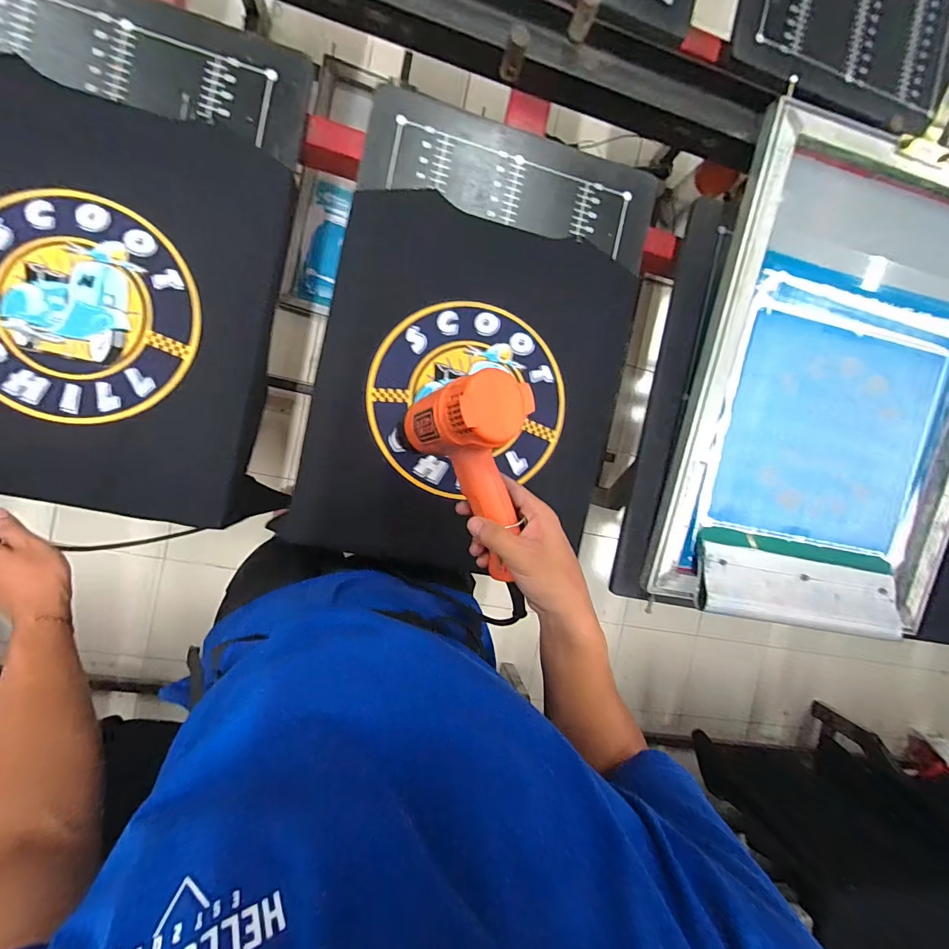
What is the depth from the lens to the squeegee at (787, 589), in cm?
64.5
